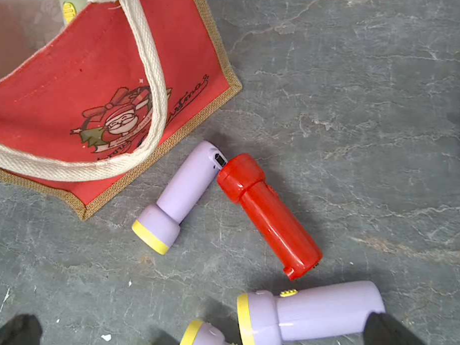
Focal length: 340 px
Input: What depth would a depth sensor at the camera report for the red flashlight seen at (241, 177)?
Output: Roughly 13.3 inches.
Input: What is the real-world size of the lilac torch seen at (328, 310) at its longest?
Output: Roughly 4.7 inches.
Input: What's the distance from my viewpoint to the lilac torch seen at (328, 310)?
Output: Roughly 11.1 inches.
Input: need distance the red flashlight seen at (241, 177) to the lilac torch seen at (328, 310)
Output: Roughly 5.2 inches.
